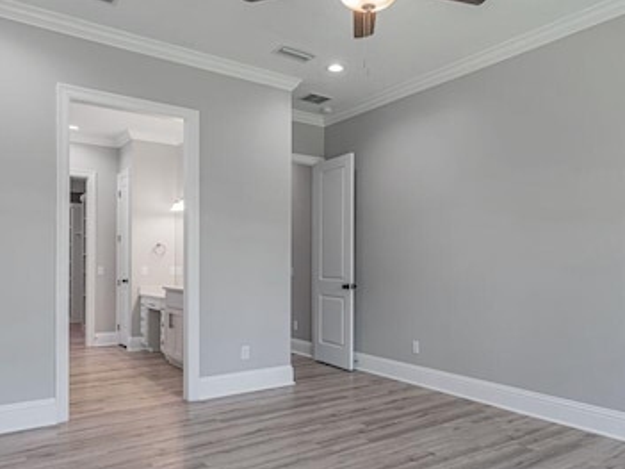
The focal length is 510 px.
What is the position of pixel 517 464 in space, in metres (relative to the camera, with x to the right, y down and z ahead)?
(1.27, 1.42, 2.93)

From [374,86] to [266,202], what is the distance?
5.53 feet

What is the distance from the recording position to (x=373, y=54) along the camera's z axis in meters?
4.53

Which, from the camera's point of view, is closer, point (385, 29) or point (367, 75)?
point (385, 29)

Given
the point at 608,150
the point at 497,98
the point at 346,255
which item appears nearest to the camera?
the point at 608,150

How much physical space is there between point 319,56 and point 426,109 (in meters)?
1.22

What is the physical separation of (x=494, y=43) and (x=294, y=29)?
1.66m

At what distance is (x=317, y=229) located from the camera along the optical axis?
627 cm

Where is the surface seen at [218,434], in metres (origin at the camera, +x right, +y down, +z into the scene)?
(-0.67, 1.45, 3.68)

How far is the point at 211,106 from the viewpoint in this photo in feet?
15.9

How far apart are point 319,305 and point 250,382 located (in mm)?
1612

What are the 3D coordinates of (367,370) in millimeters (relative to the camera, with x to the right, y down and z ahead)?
(645, 1541, 5618)

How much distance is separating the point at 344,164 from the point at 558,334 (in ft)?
9.84

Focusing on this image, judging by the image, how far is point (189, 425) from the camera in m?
3.90

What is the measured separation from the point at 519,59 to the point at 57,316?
4.21 metres

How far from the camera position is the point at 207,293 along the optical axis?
4712 millimetres

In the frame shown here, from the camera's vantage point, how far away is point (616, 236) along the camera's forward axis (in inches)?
134

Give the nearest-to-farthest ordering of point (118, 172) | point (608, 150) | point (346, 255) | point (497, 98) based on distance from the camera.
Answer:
point (608, 150) → point (497, 98) → point (346, 255) → point (118, 172)

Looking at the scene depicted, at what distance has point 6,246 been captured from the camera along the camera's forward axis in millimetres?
3903

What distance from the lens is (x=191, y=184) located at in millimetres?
4696

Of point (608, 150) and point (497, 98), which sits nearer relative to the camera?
point (608, 150)

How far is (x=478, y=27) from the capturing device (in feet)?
12.9

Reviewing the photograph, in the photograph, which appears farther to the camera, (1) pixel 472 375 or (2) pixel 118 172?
(2) pixel 118 172
